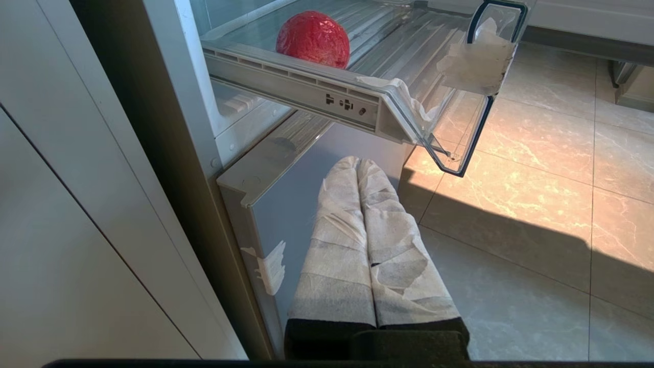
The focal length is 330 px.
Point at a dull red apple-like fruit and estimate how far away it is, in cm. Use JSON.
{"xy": [312, 37], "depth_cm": 31.7}
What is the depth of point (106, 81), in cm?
24.2
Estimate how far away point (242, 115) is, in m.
0.355
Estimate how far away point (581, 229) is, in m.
1.341
